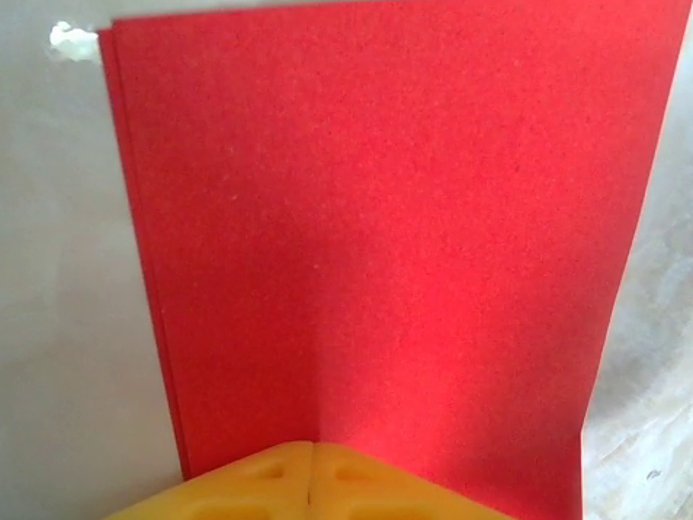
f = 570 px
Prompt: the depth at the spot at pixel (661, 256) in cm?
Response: 14.4

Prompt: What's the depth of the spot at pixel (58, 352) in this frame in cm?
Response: 6.0

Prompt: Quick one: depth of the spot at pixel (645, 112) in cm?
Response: 10.9

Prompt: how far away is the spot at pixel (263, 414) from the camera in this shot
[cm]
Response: 8.2

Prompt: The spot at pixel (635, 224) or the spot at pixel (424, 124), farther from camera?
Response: spot at pixel (635, 224)

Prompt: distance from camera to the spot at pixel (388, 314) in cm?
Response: 8.9

